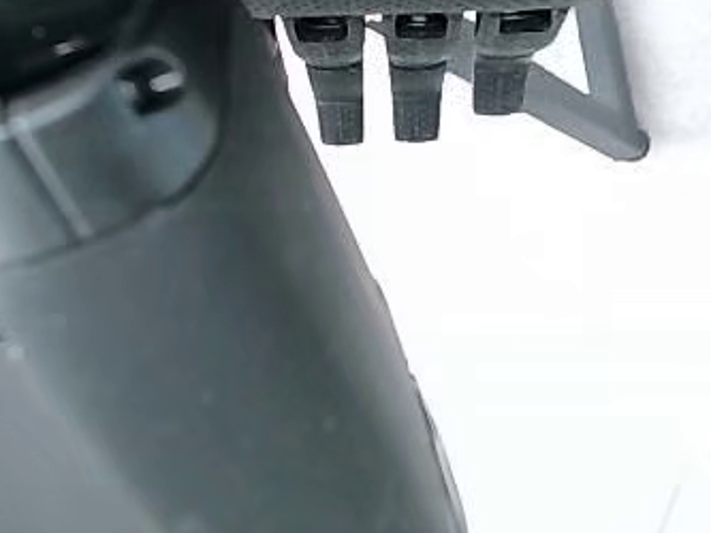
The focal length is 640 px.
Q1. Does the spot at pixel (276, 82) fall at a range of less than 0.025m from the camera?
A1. No.

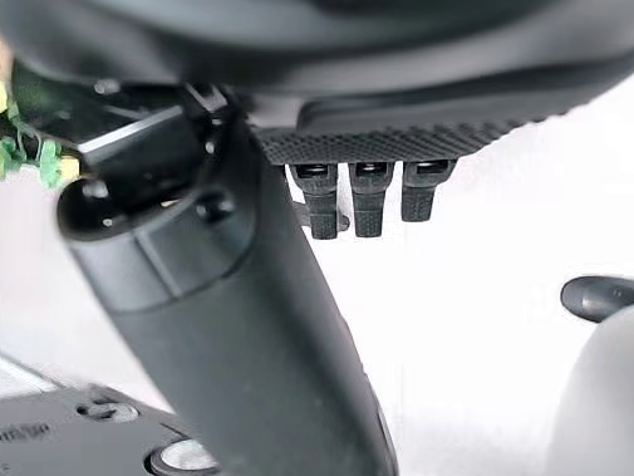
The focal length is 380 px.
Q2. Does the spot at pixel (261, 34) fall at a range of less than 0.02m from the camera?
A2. No.

